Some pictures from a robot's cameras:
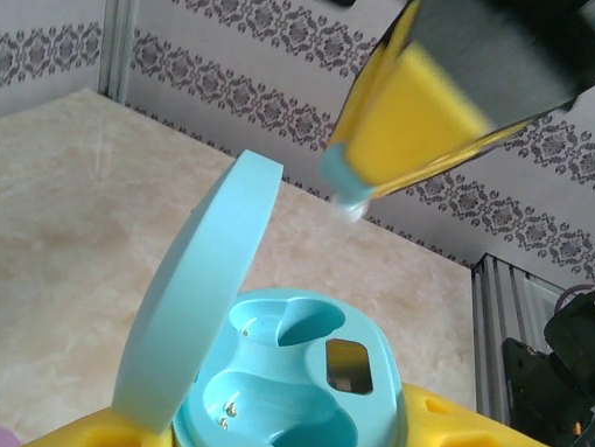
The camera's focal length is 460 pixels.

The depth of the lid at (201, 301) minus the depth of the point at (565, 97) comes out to -83 mm.
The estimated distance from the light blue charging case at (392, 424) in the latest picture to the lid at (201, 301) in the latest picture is 37 mm.
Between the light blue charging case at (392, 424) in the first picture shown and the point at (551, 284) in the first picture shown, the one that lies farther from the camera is the point at (551, 284) in the first picture shown.
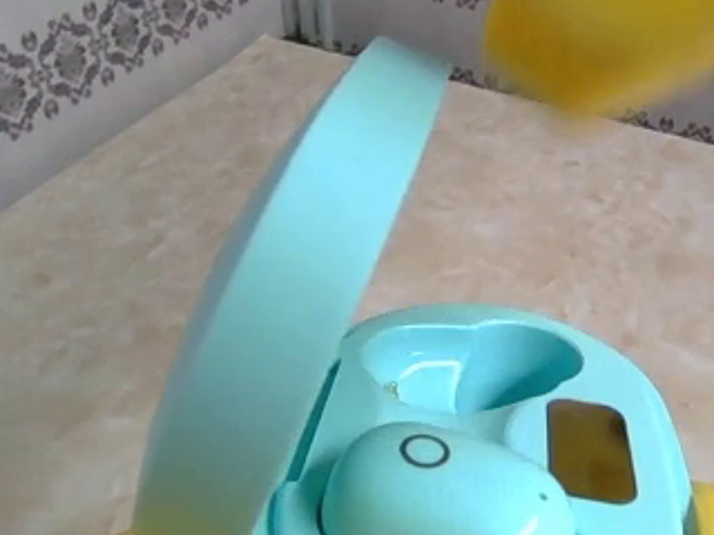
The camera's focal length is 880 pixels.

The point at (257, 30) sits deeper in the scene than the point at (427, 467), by 807 mm.
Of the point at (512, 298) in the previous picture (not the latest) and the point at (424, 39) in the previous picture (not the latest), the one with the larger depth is the point at (512, 298) in the previous picture (not the latest).
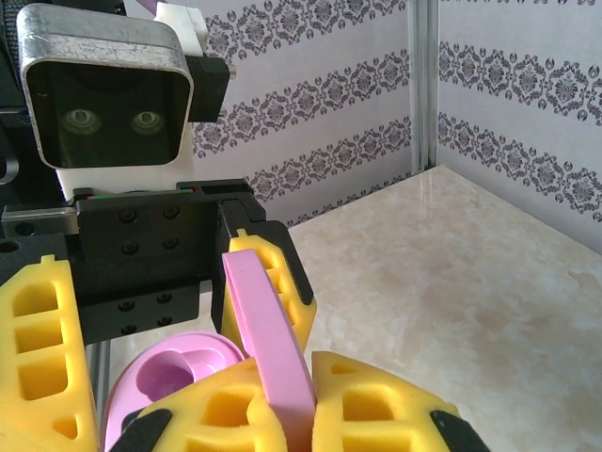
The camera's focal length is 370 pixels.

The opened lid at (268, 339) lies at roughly 72 mm from the camera.
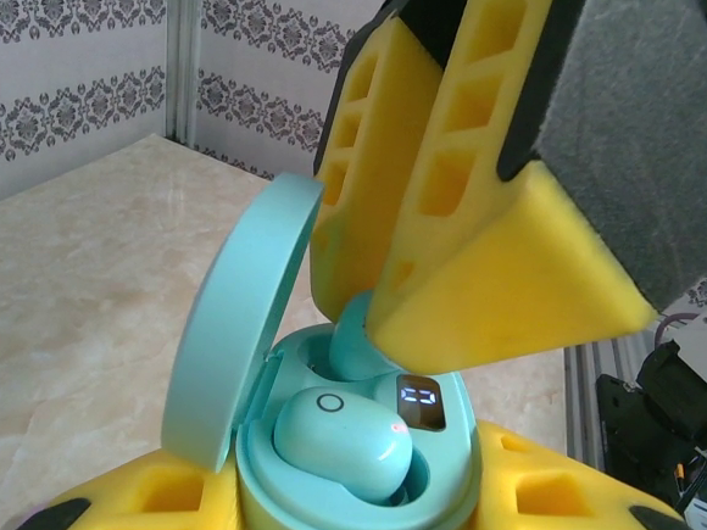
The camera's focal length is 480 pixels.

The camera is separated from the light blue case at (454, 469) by 78 mm.
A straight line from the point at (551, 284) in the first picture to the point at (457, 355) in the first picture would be 324 mm long.
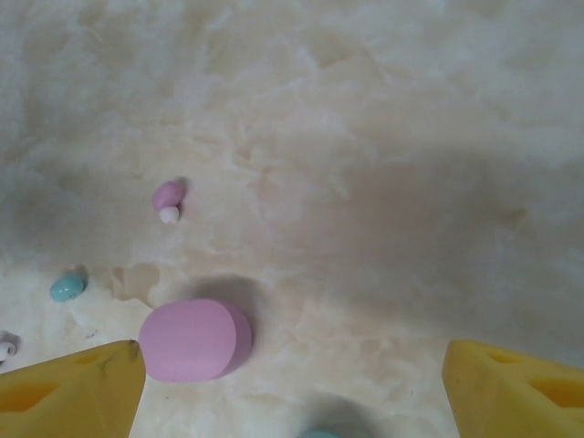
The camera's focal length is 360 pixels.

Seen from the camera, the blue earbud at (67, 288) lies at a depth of 236 mm.
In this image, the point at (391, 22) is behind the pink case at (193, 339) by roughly 43 mm.
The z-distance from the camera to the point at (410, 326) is 170 mm.
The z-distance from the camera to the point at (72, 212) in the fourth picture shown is 589 mm.
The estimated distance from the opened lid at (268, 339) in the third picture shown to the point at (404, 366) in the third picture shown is 429 mm.
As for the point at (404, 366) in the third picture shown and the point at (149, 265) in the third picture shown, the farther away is the point at (404, 366) in the third picture shown.
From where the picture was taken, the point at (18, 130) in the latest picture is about 326 mm away.
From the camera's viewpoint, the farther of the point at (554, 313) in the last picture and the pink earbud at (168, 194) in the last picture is the pink earbud at (168, 194) in the last picture.
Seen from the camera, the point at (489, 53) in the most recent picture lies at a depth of 195 mm.
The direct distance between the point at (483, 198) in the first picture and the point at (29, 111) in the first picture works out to 703 mm.
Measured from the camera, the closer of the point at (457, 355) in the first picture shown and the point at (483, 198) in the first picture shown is the point at (457, 355) in the first picture shown.
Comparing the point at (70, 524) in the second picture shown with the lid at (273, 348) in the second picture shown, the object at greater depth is the point at (70, 524) in the second picture shown.
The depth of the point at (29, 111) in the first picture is 663 mm.
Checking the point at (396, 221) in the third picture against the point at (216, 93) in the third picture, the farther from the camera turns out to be the point at (396, 221) in the third picture.
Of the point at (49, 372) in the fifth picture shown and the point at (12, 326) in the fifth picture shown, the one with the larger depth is the point at (12, 326) in the fifth picture shown.
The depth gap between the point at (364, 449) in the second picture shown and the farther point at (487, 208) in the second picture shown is 562 mm.
